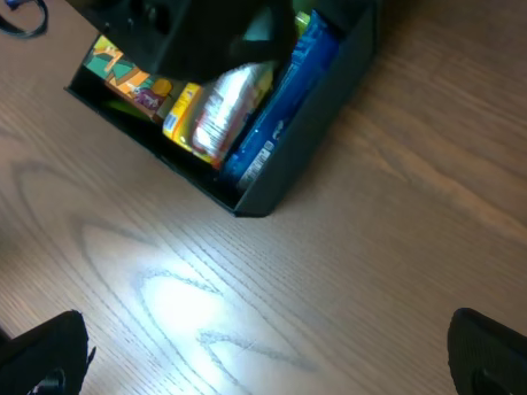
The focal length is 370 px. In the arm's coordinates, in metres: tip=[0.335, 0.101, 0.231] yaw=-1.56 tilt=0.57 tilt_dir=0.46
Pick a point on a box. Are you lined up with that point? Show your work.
Box: pixel (256, 204)
Spot straight below the gripper: (337, 264)
Error right in the image ≈ -0.061 m
Error up in the image ≈ 0.051 m
Image right, in the arm's axes = (cos(yaw), sin(yaw)) = (cos(-1.56), sin(-1.56)) = (0.011, -1.000)
Image up, in the arm's axes = (-sin(yaw), cos(yaw)) = (1.000, 0.011)
Move = error right × image right + error up × image up = -0.061 × (0.011, -1.000) + 0.051 × (1.000, 0.011) = (0.050, 0.062) m
Goal = tip + move = (0.335, 0.101) + (0.050, 0.062) = (0.385, 0.163) m
Length of the move = √(0.050² + 0.062²) = 0.080 m
Lined up (within 0.02 m)? 0.080 ≥ 0.02, so no
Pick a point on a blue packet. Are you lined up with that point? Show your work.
Blue packet: pixel (317, 47)
Spot straight below the gripper: (337, 264)
Error right in the image ≈ -0.011 m
Error up in the image ≈ 0.177 m
Image right, in the arm's axes = (cos(yaw), sin(yaw)) = (cos(-1.56), sin(-1.56)) = (0.011, -1.000)
Image up, in the arm's axes = (-sin(yaw), cos(yaw)) = (1.000, 0.011)
Move = error right × image right + error up × image up = -0.011 × (0.011, -1.000) + 0.177 × (1.000, 0.011) = (0.177, 0.013) m
Goal = tip + move = (0.335, 0.101) + (0.177, 0.013) = (0.512, 0.114) m
Length of the move = √(0.177² + 0.013²) = 0.177 m
Lined up (within 0.02 m)? 0.177 ≥ 0.02, so no
